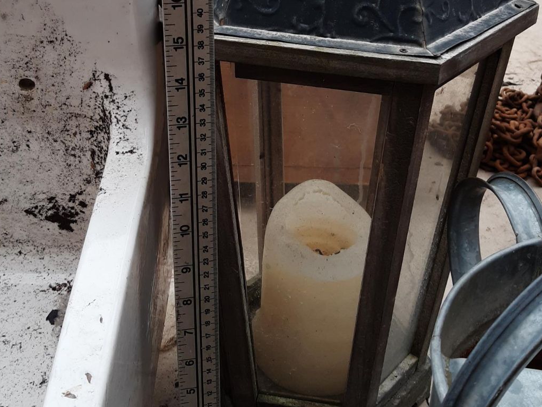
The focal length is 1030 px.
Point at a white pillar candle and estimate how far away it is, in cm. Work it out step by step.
Location: (311, 289)
Edge pixels: (299, 393), (321, 179)
Apparent size = √((321 - 299)² + (393 - 179)²) = 215 px
Real size ≈ 17.5 cm
Distance = focal length × real size / apparent size = 1030 × 17.5 / 215 = 83.8 cm
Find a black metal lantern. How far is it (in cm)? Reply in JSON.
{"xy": [348, 91], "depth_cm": 75.3}
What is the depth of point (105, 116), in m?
0.840
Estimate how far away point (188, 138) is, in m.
0.752
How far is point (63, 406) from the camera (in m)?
0.693
